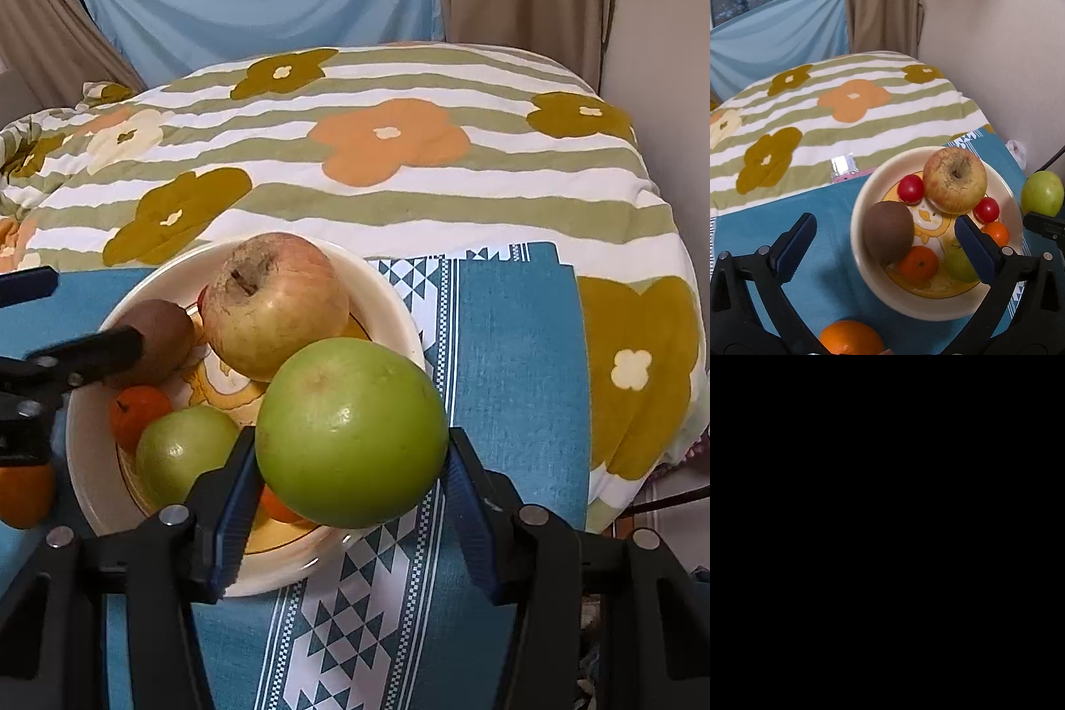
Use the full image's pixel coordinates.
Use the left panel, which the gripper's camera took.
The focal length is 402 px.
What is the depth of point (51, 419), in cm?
9.2
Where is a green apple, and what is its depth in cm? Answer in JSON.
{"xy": [351, 431], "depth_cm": 8.6}
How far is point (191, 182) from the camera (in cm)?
66.3
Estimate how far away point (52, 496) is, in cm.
18.3
